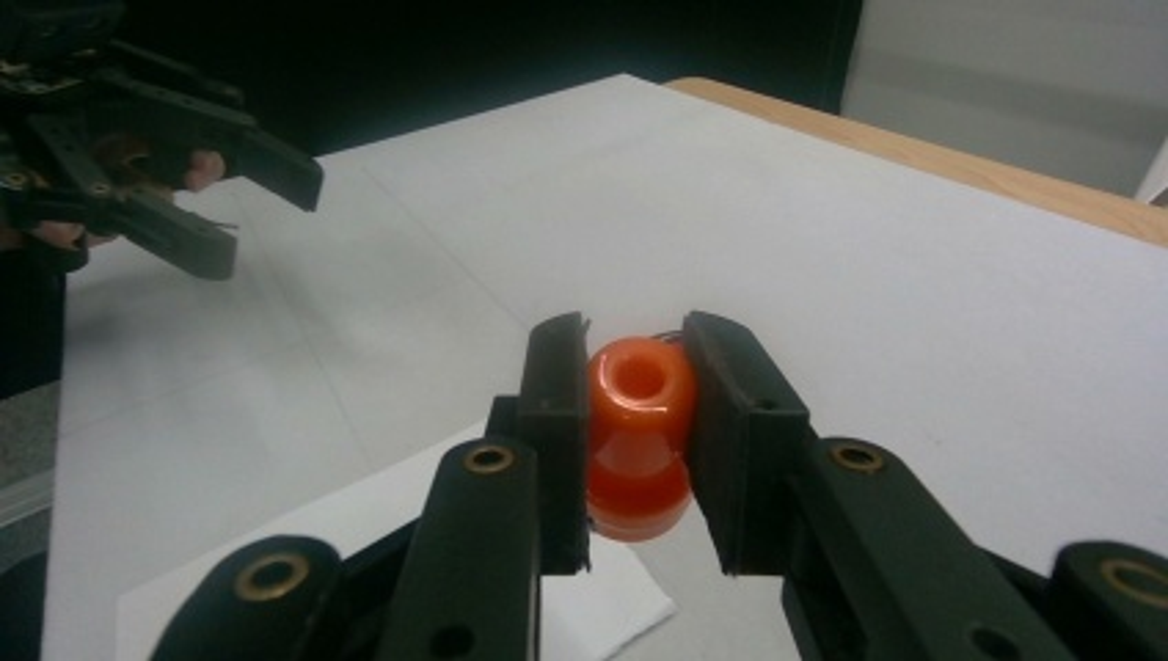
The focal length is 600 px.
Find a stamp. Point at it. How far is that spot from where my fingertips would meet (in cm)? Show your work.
Where the fingertips would meet: at (630, 364), depth: about 11.2 cm
Stamp: at (637, 414), depth: about 8.9 cm
Ahead = object depth - fingertip depth = 8.9 - 11.2 = -2.3 cm
Right of the fingertips: about -0.1 cm
Down from the fingertips: about 0.6 cm
Distance = sqrt(ahead^2 + right^2 + down^2) = sqrt((-2.3)^2 + (-0.1)^2 + 0.6^2) = 2.4 cm
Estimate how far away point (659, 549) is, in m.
0.20
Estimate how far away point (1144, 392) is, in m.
0.24
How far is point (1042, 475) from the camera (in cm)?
20.9
